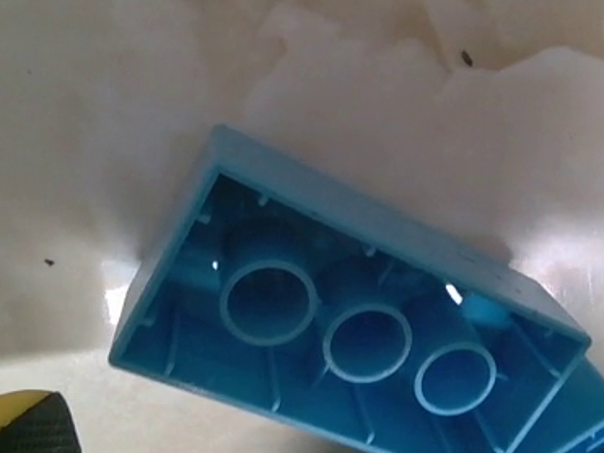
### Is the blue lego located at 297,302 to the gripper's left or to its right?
left

